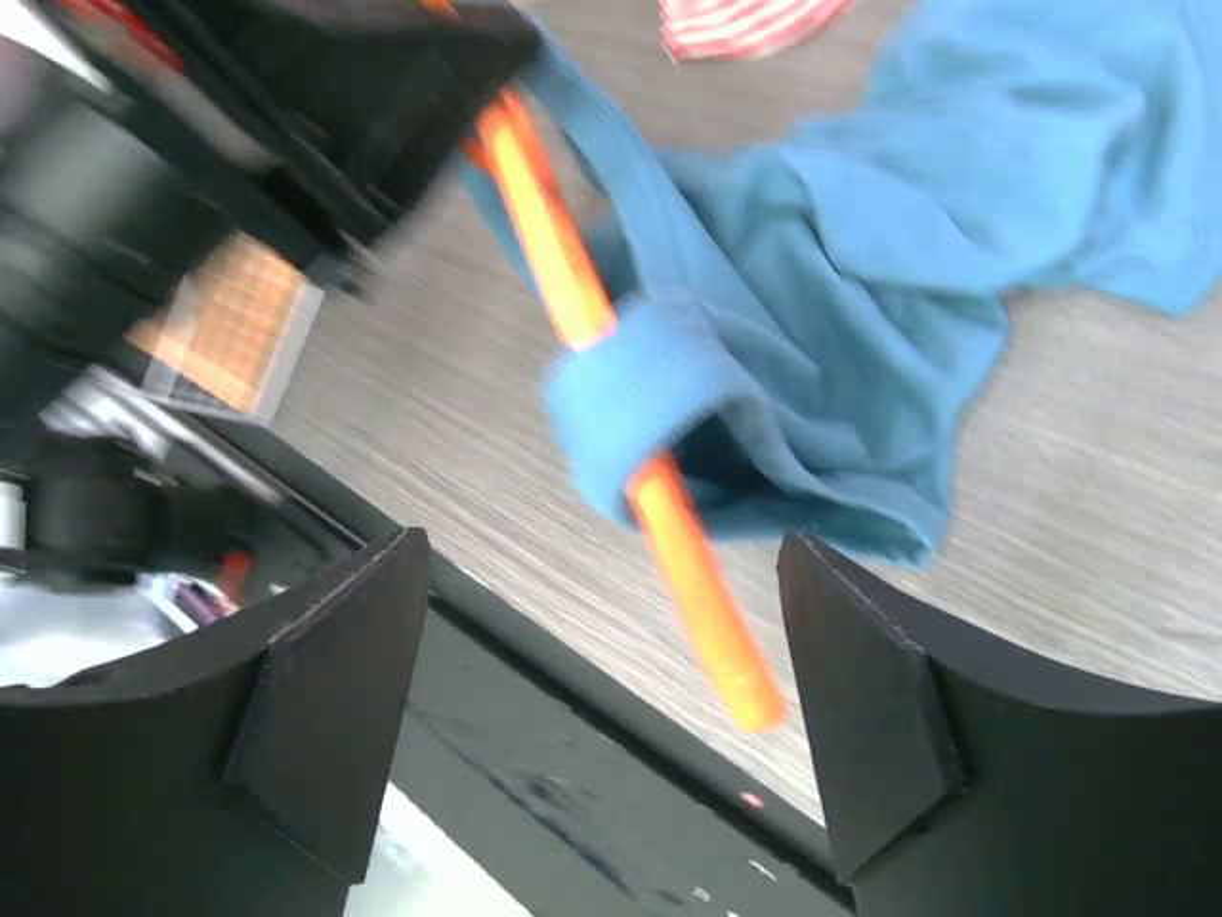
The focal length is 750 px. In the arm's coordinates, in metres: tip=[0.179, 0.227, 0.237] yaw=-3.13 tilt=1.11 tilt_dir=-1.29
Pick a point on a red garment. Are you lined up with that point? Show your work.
Red garment: pixel (732, 29)
Going straight down, the gripper lands at: (691, 556)
Gap right in the image: about -0.036 m (measured in the arm's xy plane; from this camera angle, the point appears right of the landing spot)
Gap up in the image: about 0.282 m
Image right, in the arm's axes = (cos(yaw), sin(yaw)) = (cos(-3.13), sin(-3.13)) = (-1.000, -0.012)
Image up, in the arm's axes = (-sin(yaw), cos(yaw)) = (0.012, -1.000)
Move = gap right * image right + gap up * image up = -0.036 * (-1.000, -0.012) + 0.282 * (0.012, -1.000) = (0.039, -0.282) m
New position = tip + move = (0.179, 0.227) + (0.039, -0.282) = (0.218, -0.055) m
Length of the move = sqrt(0.039^2 + (-0.282)^2) = 0.285 m
Lined up (within 0.02 m)? 0.285 >= 0.02, so no
